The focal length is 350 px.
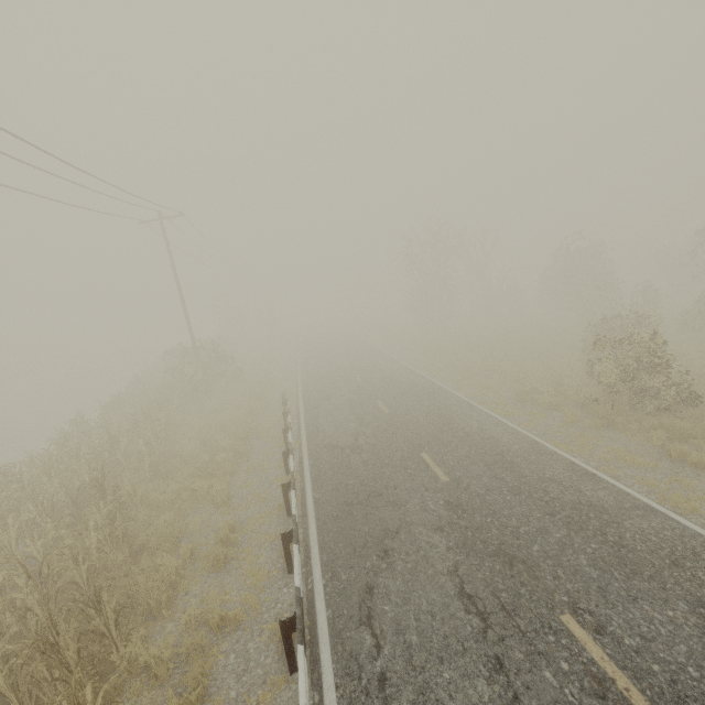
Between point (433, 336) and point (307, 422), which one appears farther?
point (433, 336)

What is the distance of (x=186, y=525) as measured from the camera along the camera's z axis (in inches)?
378

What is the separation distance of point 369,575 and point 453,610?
1659mm

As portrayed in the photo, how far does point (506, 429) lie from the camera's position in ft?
39.7

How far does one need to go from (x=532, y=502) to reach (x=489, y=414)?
18.8 ft

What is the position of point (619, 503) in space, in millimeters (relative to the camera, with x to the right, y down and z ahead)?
(5817, 3298, 7676)

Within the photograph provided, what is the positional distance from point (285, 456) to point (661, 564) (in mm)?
8981

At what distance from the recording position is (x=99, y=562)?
8.05m

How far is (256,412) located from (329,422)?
16.6 feet

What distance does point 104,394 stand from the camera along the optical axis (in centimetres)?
3212

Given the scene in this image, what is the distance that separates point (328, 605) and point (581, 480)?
21.8 feet

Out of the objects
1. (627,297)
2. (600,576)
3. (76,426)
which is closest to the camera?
(600,576)

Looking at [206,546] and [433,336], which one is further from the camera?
[433,336]

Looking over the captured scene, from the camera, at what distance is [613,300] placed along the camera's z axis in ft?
92.3

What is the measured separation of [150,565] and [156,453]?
7473 mm

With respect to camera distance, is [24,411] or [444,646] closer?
[444,646]

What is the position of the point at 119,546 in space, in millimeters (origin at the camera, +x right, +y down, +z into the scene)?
(-5499, 4589, 8320)

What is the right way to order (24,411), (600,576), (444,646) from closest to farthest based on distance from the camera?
(444,646) < (600,576) < (24,411)

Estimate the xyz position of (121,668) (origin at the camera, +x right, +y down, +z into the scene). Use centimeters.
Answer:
(-353, 483, 539)

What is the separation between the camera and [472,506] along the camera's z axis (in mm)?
8188
